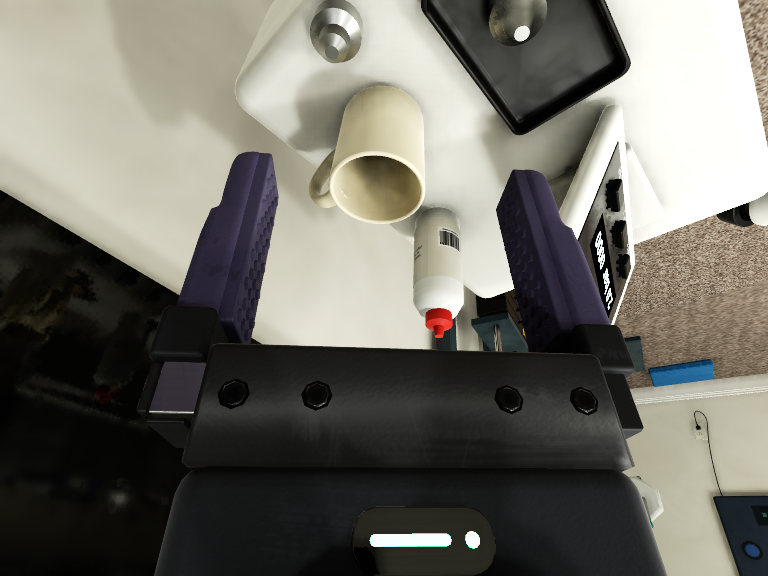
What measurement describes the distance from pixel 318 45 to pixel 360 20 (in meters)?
0.041

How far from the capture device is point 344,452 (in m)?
0.062

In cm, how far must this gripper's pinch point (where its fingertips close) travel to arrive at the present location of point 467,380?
7.4

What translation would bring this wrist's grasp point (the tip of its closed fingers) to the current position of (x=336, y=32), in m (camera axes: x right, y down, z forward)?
(-0.037, -0.154, 0.177)

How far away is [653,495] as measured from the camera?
2475mm

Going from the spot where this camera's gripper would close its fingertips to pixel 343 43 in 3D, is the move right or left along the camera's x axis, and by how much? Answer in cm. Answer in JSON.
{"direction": "left", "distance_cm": 3.2}

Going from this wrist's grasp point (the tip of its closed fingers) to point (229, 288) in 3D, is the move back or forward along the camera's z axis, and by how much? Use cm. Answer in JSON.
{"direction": "back", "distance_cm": 3.7}

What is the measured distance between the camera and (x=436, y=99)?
376mm

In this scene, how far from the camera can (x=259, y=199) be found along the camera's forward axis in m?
0.106

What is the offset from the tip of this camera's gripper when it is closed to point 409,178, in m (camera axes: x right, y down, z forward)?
(0.021, -0.070, 0.259)

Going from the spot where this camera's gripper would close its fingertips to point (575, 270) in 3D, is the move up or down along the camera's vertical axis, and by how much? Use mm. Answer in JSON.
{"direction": "down", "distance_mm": 28}

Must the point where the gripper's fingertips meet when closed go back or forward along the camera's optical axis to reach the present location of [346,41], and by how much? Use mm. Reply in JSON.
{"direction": "forward", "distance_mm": 182}

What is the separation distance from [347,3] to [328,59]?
0.044 metres

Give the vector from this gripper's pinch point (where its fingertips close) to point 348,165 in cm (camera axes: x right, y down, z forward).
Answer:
(-3.6, -8.3, 26.3)

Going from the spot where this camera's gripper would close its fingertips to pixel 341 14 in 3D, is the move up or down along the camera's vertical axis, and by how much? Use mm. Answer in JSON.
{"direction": "up", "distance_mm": 169}

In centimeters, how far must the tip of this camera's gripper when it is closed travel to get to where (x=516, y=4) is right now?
24.5

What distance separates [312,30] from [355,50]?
0.114ft

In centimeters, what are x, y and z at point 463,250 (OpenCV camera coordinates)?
(10.5, -5.0, 55.0)

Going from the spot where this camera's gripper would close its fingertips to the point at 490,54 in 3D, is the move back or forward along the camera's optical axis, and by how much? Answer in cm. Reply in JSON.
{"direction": "forward", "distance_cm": 21.0}

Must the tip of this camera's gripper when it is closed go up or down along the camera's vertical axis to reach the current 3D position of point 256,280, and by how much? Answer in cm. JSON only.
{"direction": "down", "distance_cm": 3.0}
